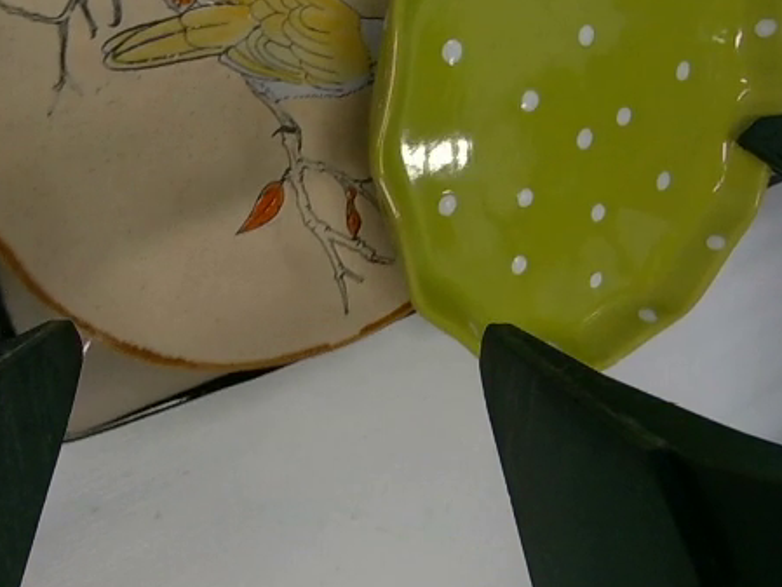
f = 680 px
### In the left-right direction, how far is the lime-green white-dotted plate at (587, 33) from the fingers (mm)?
Probably 105 millimeters to the right.

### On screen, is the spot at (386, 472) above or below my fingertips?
The spot at (386, 472) appears below the fingertips in the photo.

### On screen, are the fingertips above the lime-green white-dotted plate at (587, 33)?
No.

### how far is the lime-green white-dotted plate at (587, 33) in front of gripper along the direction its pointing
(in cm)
Roughly 13.3 centimeters ahead of the tips.

